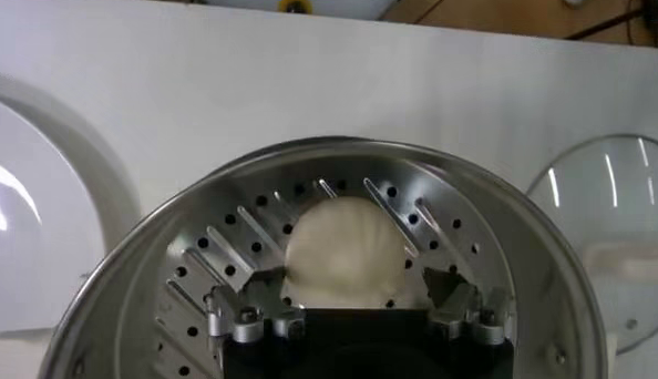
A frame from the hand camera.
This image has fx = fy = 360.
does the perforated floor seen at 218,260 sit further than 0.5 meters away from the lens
No.
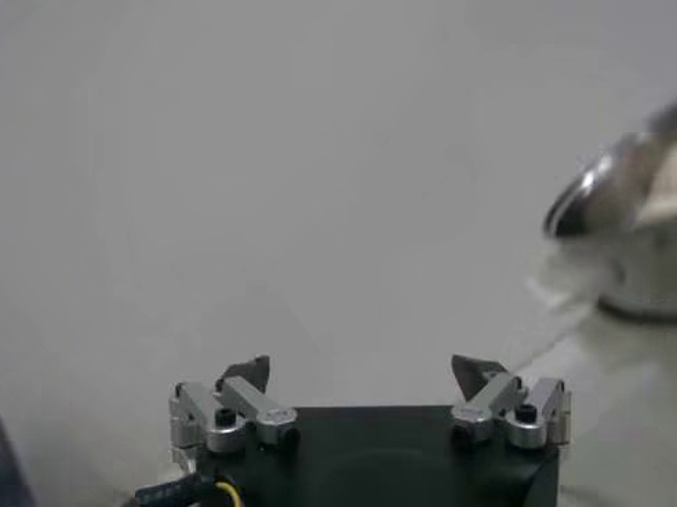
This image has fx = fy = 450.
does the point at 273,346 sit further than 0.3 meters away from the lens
Yes.
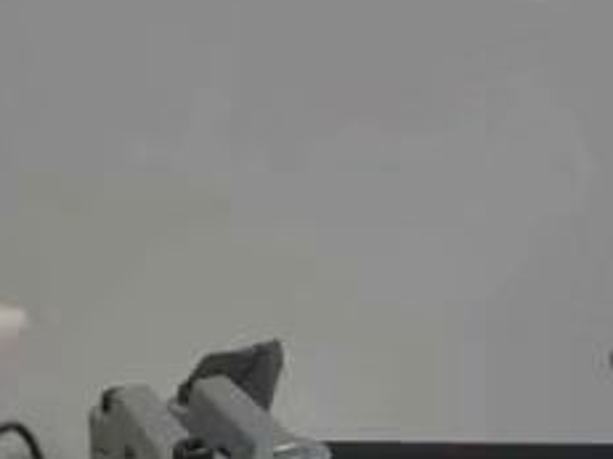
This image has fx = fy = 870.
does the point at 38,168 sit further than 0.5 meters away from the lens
Yes.
